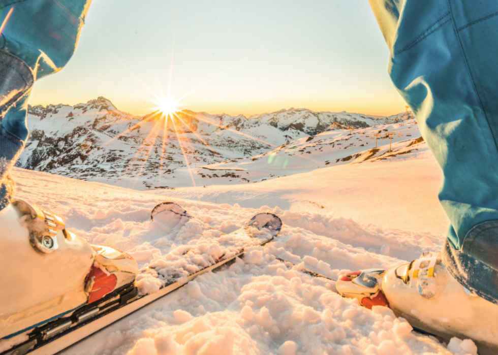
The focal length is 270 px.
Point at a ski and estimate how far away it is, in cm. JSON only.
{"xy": [364, 297], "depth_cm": 72.5}
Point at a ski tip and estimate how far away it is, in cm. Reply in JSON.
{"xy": [168, 208], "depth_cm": 77.5}
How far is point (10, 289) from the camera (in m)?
0.701
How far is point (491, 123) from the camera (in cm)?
69.6
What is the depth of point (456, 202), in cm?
70.1
